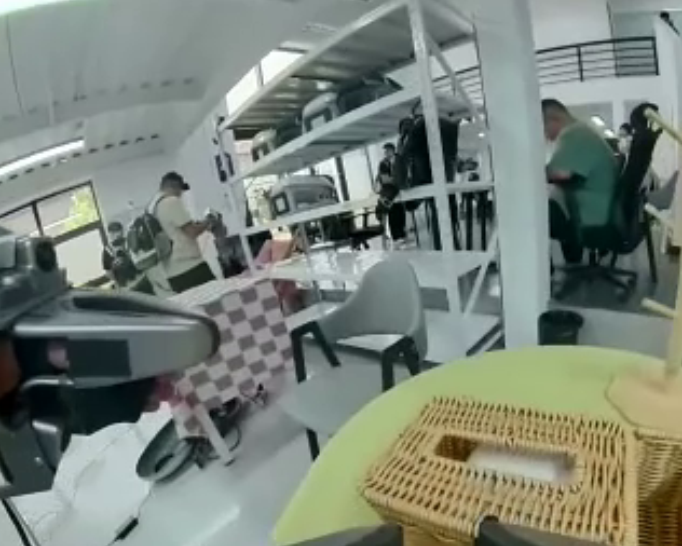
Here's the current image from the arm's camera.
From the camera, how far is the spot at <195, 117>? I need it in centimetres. 439.5 cm
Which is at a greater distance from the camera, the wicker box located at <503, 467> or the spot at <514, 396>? the spot at <514, 396>
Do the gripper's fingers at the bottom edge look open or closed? Open
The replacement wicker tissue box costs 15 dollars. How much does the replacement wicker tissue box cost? 15 dollars
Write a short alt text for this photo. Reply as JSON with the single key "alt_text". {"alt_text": "A wicker tissue box on a round green table in a bright workshop, with a grey chair, white metal shelves and several people in the background."}
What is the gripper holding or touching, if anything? Nothing that can be seen
